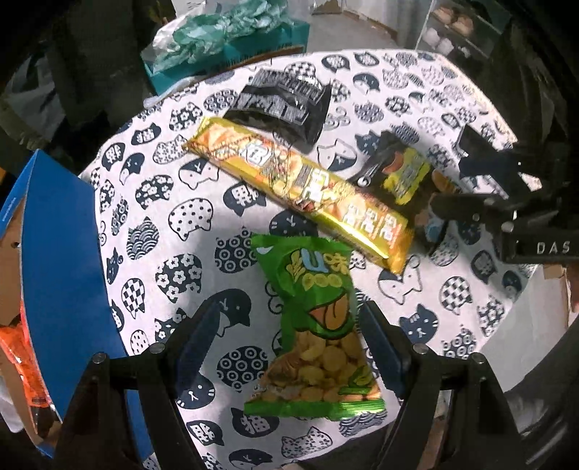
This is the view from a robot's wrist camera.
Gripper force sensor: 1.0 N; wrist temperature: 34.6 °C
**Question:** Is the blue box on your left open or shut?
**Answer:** The blue box is open.

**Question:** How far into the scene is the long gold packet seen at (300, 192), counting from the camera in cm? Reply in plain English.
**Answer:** From the viewpoint of this photo, the long gold packet seen at (300, 192) is 16.4 cm away.

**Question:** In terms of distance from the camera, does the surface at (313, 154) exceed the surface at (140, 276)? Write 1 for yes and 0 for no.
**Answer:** 1

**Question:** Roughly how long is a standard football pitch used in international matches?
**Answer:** About 100 to 110 metres

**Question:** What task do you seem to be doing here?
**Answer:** Picking up or sorting snack packets

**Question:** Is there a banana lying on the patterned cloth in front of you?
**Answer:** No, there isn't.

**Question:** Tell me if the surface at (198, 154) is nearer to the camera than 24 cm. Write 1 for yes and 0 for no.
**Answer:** 1

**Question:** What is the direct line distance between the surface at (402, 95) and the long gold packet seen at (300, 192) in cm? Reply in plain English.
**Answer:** From the surface at (402, 95) to the long gold packet seen at (300, 192) it is 23.1 cm.

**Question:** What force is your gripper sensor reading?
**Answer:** The gripper force sensor reads 1.0 N.

